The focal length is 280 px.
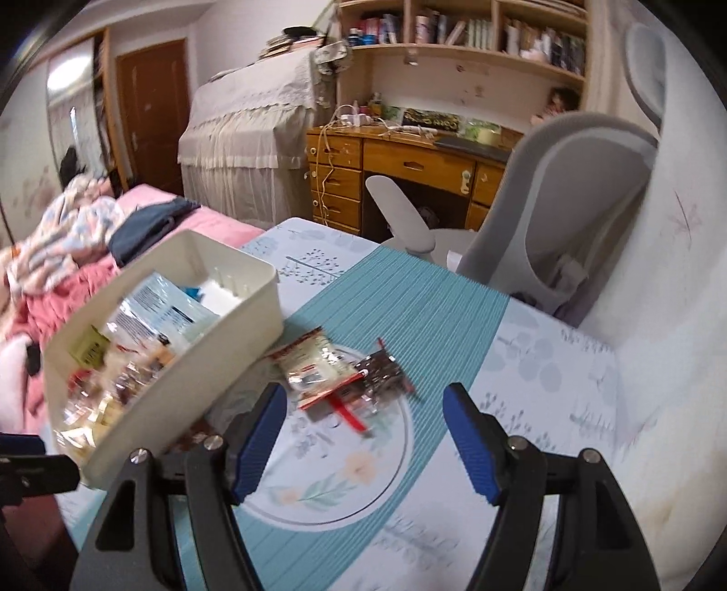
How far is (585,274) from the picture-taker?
1.274 ft

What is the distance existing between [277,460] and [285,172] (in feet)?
4.512

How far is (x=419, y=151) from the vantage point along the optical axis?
2.888 feet

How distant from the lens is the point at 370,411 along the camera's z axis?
0.826ft

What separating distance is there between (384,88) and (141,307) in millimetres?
1607

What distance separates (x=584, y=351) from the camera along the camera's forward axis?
29.6cm

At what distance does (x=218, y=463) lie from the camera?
6.2 centimetres

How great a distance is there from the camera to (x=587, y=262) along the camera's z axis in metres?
0.462

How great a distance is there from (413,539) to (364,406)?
0.443 ft

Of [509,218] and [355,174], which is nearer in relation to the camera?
[509,218]

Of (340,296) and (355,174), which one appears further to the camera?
(355,174)

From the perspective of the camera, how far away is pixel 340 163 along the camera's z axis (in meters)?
1.107

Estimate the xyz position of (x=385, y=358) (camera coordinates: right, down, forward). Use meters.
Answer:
(0.020, 0.044, 0.272)

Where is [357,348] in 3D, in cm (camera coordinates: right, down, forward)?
(-0.9, 3.8, 30.5)

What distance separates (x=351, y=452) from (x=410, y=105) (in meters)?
1.603

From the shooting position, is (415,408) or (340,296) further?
(340,296)

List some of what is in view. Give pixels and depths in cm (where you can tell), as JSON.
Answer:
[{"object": "lace-covered piano", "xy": [245, 136]}, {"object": "loose snack packets", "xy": [338, 379], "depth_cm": 25.7}, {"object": "wooden desk", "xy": [409, 159], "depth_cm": 92.4}, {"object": "grey office chair", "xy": [559, 204], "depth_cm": 30.4}, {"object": "brown door", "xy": [151, 108]}]

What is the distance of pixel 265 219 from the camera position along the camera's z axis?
1500 millimetres
